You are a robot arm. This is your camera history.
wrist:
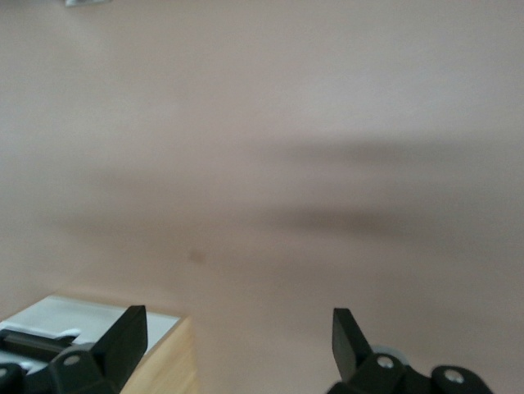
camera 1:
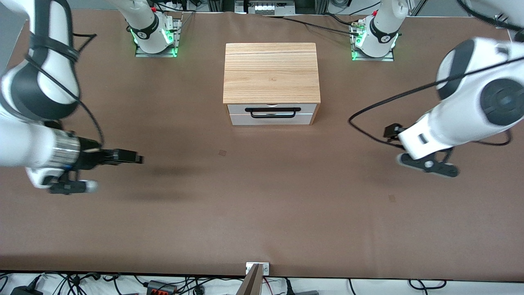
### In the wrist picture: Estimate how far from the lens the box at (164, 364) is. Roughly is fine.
20 inches

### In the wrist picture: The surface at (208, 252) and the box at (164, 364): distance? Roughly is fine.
8 inches

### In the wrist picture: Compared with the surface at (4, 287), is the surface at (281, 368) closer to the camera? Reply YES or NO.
YES

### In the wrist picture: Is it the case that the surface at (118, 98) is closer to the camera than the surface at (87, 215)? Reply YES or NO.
YES

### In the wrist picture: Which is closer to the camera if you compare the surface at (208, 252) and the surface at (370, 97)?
The surface at (370, 97)

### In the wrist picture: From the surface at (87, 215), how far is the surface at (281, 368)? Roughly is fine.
18 inches

